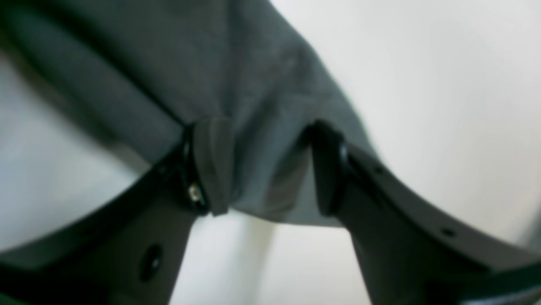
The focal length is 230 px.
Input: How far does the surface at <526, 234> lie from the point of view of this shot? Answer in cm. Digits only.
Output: 36.3
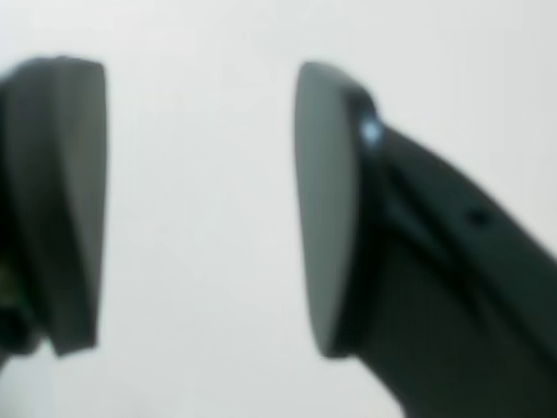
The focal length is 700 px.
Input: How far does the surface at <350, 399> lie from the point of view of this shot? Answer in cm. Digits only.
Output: 23.7
